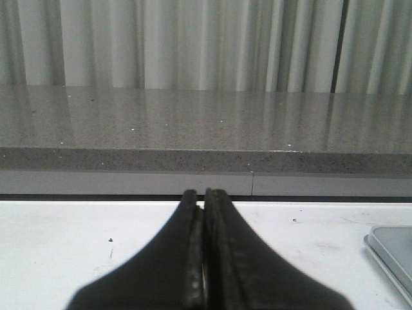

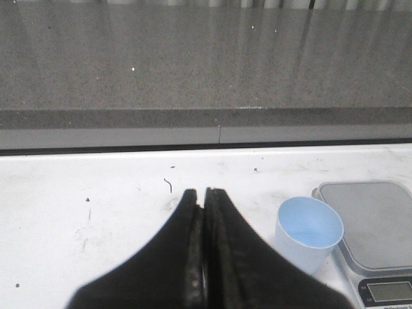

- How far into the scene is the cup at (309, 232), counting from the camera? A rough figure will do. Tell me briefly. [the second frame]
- It's 43 cm away.
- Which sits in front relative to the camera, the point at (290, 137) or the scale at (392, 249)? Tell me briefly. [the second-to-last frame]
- The scale at (392, 249) is the nearer one.
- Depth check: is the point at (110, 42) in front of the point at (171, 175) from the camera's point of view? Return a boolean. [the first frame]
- false
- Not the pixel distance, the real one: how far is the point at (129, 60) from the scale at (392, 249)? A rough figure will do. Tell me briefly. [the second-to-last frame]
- Straight line: 96 cm.
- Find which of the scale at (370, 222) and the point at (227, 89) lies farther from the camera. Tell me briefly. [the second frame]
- The more distant is the point at (227, 89).
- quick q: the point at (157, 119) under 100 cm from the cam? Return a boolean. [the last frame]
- true
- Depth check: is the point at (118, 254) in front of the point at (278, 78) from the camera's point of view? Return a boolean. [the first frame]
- true
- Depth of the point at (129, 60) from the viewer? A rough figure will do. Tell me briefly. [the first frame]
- 110 cm or so.
